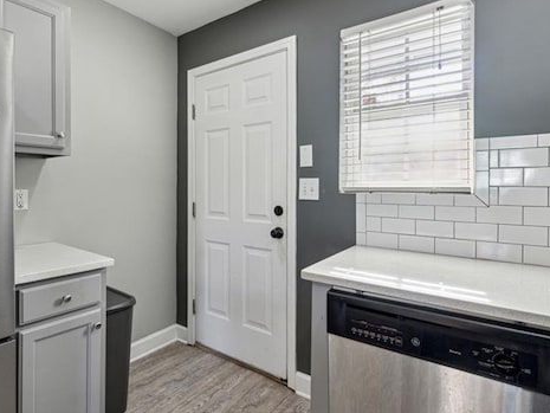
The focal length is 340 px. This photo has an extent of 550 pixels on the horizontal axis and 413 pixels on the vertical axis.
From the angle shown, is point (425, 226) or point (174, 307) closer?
point (425, 226)

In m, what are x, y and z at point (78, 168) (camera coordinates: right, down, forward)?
(-1.27, -0.25, 2.09)

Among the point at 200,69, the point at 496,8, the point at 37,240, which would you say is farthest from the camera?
the point at 200,69

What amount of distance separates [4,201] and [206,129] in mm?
1535

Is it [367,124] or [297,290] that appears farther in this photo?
[297,290]

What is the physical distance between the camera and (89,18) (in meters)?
2.10

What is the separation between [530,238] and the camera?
151 centimetres

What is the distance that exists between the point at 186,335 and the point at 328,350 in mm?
1756

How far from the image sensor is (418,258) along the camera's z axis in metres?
1.62

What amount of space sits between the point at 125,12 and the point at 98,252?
67.3 inches

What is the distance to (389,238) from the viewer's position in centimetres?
182

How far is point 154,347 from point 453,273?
2.18 m

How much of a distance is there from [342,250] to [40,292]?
4.87 feet

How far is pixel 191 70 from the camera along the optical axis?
2.60 m

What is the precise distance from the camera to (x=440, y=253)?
1.69 meters

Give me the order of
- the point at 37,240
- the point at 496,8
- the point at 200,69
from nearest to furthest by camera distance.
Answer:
the point at 496,8
the point at 37,240
the point at 200,69

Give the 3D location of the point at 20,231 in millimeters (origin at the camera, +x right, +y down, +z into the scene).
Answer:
(-1437, 138, 1816)

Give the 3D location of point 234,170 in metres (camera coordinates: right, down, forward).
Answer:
(-0.30, -0.26, 2.39)

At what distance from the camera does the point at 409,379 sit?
1153mm

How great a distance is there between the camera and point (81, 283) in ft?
4.86

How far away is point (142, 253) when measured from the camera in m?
2.52

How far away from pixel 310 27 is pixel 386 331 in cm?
174

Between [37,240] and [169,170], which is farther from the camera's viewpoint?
[169,170]
